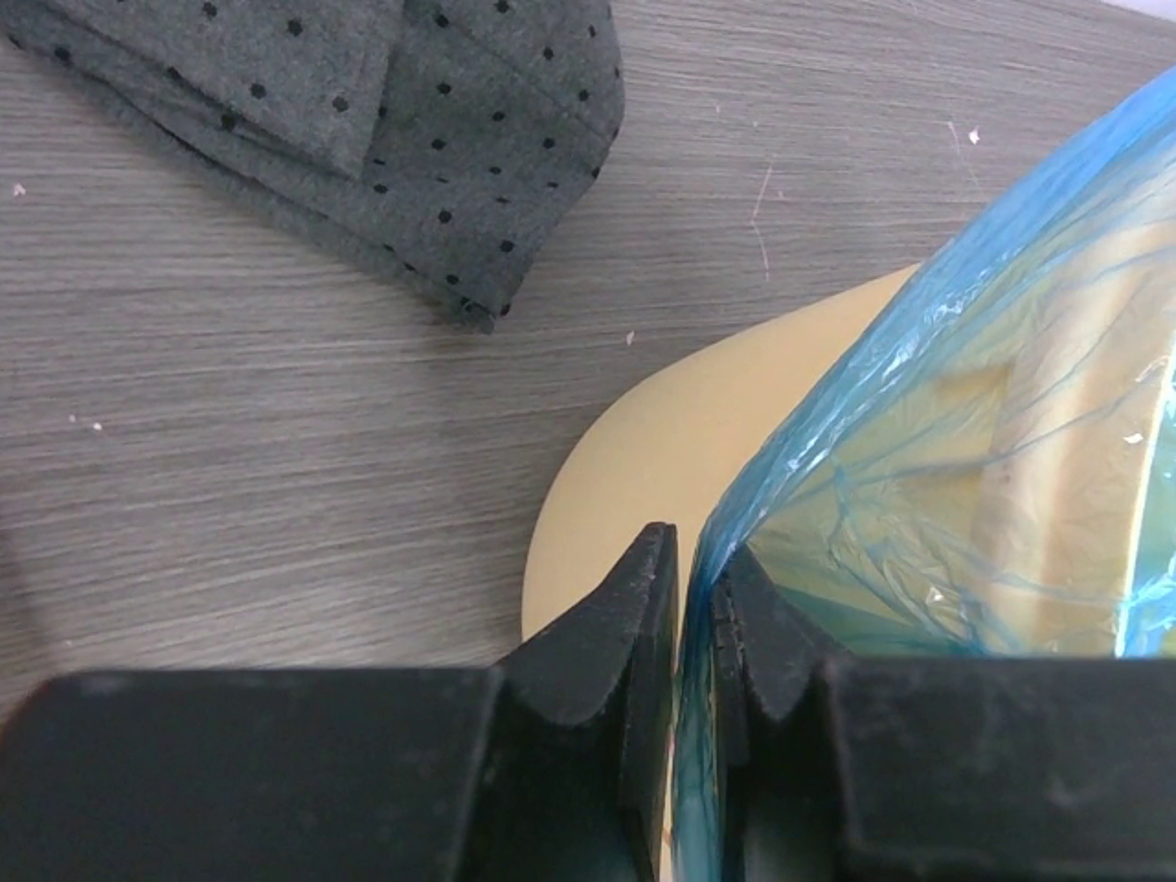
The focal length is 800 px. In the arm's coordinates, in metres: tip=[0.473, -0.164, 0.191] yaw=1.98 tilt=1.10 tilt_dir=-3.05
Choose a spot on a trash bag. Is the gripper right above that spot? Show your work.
Trash bag: pixel (1127, 454)
Spot straight below the gripper: (454, 550)
Error right in the image ~ 0.023 m
Error up in the image ~ 0.010 m
Image right, in the arm's axes = (cos(yaw), sin(yaw)) = (cos(1.98), sin(1.98)) = (-0.398, 0.917)
Image up, in the arm's axes = (-sin(yaw), cos(yaw)) = (-0.917, -0.398)
Move = error right * image right + error up * image up = 0.023 * (-0.398, 0.917) + 0.010 * (-0.917, -0.398) = (-0.018, 0.017) m
Target = tip + move = (0.473, -0.164) + (-0.018, 0.017) = (0.455, -0.147) m
Length of the move = sqrt((-0.018)**2 + 0.017**2) = 0.025 m
Lined up (within 0.02 m)? 0.025 >= 0.02, so no
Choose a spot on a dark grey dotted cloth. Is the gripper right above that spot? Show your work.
Dark grey dotted cloth: pixel (401, 120)
Spot straight below the gripper: (454, 550)
Error right in the image ~ -0.032 m
Error up in the image ~ 0.142 m
Image right, in the arm's axes = (cos(yaw), sin(yaw)) = (cos(1.98), sin(1.98)) = (-0.398, 0.917)
Image up, in the arm's axes = (-sin(yaw), cos(yaw)) = (-0.917, -0.398)
Move = error right * image right + error up * image up = -0.032 * (-0.398, 0.917) + 0.142 * (-0.917, -0.398) = (-0.117, -0.086) m
Target = tip + move = (0.473, -0.164) + (-0.117, -0.086) = (0.356, -0.250) m
Length of the move = sqrt((-0.117)**2 + (-0.086)**2) = 0.145 m
Lined up (within 0.02 m)? 0.145 >= 0.02, so no
